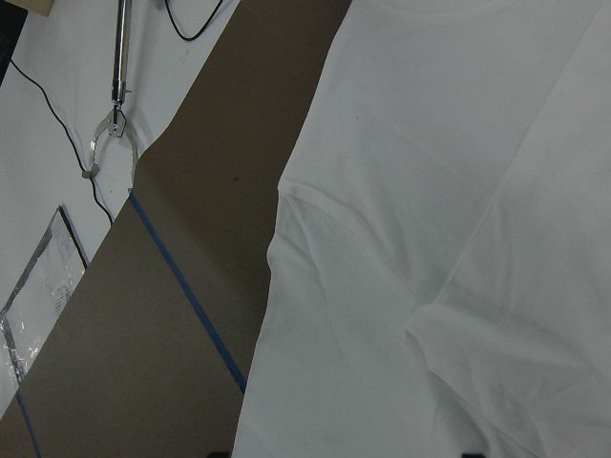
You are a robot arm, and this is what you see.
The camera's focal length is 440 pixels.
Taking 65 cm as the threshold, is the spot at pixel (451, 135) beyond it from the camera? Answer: no
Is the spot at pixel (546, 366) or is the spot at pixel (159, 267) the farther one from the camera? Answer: The farther one is the spot at pixel (159, 267).
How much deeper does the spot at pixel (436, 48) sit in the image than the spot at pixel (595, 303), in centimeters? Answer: The gap is 6 cm.
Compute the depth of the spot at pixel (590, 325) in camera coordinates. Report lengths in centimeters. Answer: It's 24 cm away.
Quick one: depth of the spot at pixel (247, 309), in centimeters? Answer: Somewhere near 39 cm.
